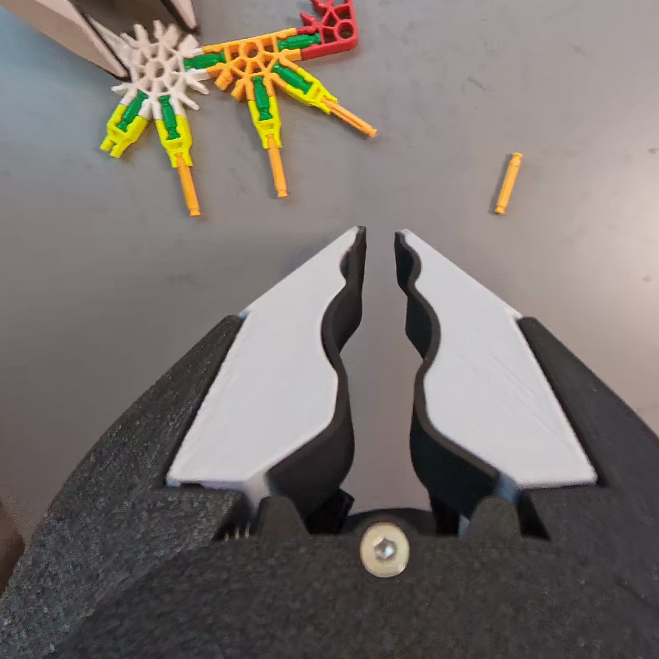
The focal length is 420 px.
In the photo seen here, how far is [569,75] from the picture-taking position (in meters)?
0.152

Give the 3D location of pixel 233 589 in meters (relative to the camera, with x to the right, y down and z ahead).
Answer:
(-0.010, 0.029, 0.054)

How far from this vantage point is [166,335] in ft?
0.620

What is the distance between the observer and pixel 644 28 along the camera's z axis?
0.475ft

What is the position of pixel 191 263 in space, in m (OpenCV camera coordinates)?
(-0.055, -0.030, 0.183)

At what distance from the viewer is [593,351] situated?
0.555 feet

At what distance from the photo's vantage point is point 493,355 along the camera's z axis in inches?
3.28

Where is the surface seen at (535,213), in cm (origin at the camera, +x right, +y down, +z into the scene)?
(8.8, -5.0, 16.3)

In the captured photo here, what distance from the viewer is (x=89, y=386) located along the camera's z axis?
196mm

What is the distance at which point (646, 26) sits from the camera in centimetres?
14.4

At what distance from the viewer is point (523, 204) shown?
0.534 ft

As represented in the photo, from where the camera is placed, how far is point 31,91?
179mm
